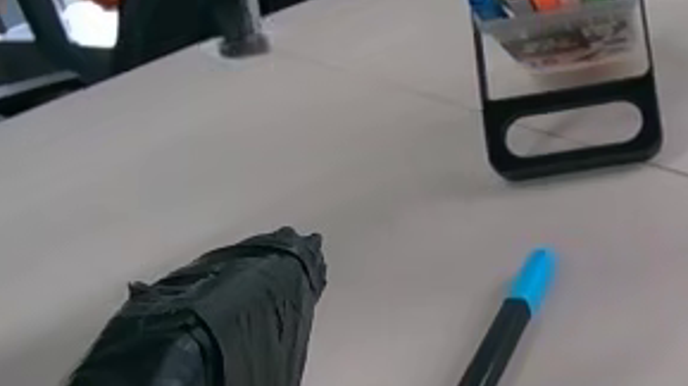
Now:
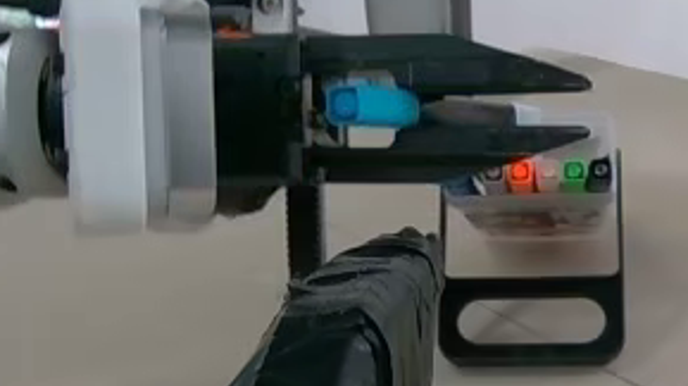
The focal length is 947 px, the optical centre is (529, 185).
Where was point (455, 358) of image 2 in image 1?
[506, 173]
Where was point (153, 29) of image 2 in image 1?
moved
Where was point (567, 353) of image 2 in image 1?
[610, 154]
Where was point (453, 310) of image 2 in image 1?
[499, 130]
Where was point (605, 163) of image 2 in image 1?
out of view
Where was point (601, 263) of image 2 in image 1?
[633, 68]
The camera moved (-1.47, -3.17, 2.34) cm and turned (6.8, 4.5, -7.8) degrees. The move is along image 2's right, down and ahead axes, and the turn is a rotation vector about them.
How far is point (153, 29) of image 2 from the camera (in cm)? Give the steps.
Same point in image 1: it moved, so can't triangulate
Estimated depth ≈ 23.2 cm
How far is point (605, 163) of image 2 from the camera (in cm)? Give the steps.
Same point in image 1: out of view, so can't triangulate
Estimated depth ≈ 39.2 cm
